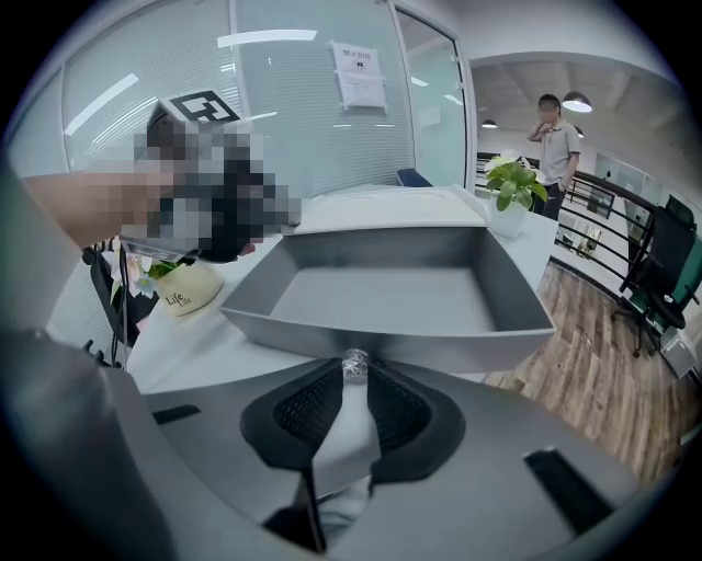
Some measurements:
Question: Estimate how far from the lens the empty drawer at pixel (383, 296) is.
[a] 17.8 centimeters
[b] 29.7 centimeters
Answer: a

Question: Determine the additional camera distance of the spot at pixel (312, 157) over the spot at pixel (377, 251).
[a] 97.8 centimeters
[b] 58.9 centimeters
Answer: b

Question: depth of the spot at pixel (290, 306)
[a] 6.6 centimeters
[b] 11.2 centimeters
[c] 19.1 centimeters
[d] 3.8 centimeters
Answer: c

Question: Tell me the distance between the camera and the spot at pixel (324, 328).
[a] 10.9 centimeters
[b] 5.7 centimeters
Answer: a

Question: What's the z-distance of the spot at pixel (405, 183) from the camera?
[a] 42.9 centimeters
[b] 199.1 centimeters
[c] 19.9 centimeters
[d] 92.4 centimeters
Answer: d

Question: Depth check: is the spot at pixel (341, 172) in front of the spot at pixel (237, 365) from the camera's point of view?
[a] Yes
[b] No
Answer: b

